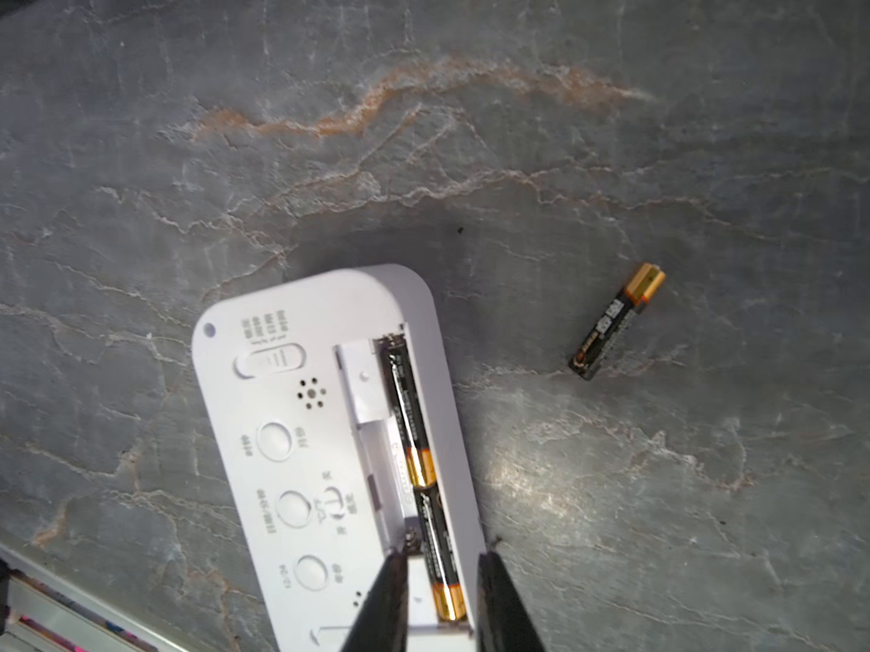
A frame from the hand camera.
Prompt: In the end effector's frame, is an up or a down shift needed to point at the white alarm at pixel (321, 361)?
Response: Shift up.

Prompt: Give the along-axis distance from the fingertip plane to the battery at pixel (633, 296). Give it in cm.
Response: I'd say 7.1 cm.

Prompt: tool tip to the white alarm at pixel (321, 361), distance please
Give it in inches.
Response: It measures 2.6 in.

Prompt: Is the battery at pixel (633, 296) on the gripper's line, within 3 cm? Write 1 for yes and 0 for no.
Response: 0

